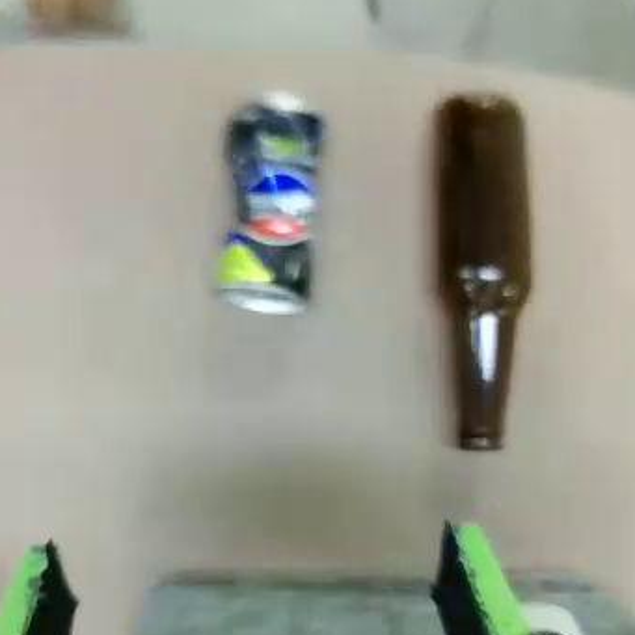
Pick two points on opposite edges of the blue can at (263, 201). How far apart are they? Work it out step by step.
True size ≈ 4.3 cm
Edges: (233, 199), (317, 205)
Size in the image = √((317 − 233)² + (205 − 199)²) = 84 px
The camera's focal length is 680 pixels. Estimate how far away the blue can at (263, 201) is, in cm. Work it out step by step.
Depth = focal length × true size ÷ size in the image = 680 × 4.3 ÷ 84 = 34.8 cm
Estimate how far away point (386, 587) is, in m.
0.36
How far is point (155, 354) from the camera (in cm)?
37.4
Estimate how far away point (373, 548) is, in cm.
36.9
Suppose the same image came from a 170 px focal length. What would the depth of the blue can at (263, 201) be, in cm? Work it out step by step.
Depth = focal length × true size ÷ size in the image = 170 × 4.3 ÷ 84 = 8.7 cm
